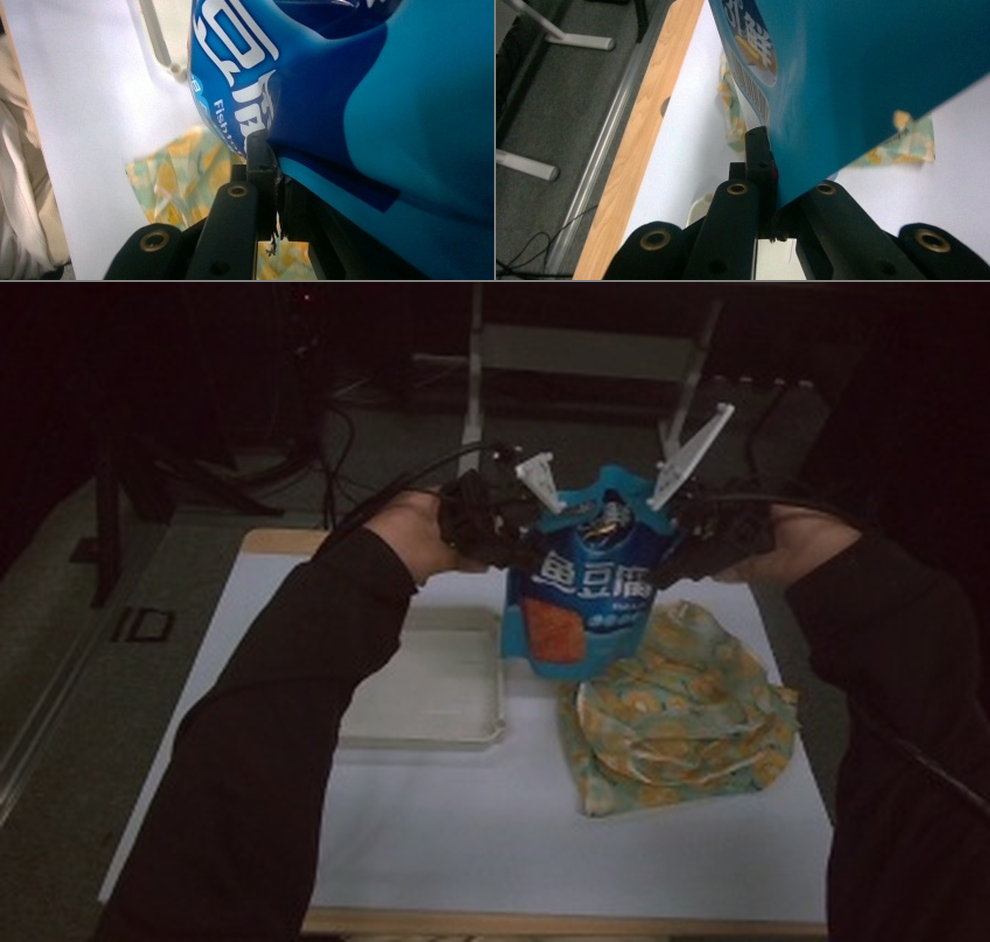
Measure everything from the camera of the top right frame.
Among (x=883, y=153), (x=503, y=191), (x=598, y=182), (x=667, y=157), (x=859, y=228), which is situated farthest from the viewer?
(x=503, y=191)

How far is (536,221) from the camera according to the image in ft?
3.952

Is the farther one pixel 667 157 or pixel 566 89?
pixel 566 89

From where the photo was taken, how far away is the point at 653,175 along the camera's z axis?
1.348 feet

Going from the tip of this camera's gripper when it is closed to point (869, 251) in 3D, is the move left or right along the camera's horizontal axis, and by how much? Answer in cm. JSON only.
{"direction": "right", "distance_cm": 1.7}

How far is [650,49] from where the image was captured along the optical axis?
133.1 centimetres

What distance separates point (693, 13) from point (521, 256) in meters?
1.385

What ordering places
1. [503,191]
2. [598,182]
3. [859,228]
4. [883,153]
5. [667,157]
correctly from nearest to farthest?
1. [859,228]
2. [883,153]
3. [667,157]
4. [598,182]
5. [503,191]

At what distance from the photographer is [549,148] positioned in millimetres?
1313

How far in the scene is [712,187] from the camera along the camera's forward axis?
1.248 feet

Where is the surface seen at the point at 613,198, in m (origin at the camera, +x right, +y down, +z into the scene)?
(-0.225, 0.100, 0.439)

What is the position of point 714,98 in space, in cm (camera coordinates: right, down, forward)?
(-4.8, -7.0, 42.5)

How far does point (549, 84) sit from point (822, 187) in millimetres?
1826

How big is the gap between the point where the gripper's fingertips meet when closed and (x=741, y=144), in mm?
252

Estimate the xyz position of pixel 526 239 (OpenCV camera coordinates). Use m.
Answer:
(-1.022, 0.469, 1.186)

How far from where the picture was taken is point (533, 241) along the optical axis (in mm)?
1175

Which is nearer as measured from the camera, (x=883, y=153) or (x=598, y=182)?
(x=883, y=153)

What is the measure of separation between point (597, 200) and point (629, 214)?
89.5cm

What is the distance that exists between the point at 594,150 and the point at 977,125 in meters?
1.386

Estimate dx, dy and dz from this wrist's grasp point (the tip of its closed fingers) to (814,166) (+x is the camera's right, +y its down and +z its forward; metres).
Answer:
(0.008, -0.001, -0.050)

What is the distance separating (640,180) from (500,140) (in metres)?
1.551

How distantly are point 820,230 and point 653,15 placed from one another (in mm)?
1602

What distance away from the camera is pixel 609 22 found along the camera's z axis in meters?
1.477

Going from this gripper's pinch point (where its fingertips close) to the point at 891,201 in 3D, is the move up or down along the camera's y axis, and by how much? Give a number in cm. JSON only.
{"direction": "down", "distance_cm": 7.0}

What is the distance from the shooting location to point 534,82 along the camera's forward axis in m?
1.487

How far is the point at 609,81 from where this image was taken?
134.5 centimetres

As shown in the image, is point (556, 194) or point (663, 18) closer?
point (556, 194)
